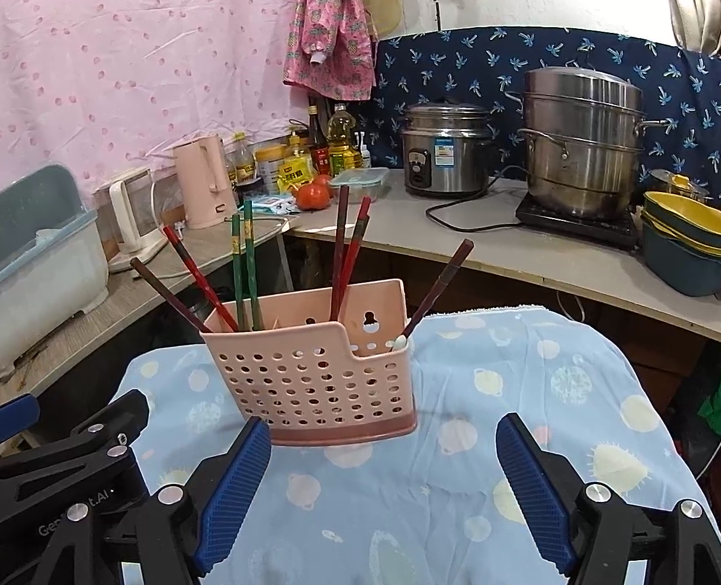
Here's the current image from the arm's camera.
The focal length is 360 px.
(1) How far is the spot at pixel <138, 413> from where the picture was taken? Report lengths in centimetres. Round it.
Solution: About 13 cm.
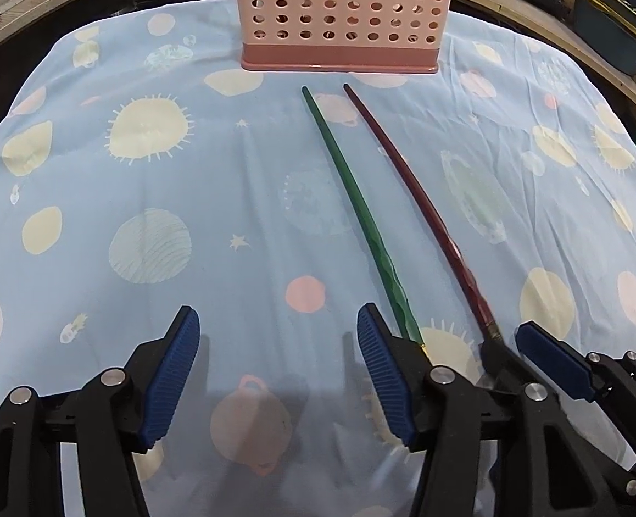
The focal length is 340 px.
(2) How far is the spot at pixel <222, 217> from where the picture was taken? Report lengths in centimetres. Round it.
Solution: About 18 cm.
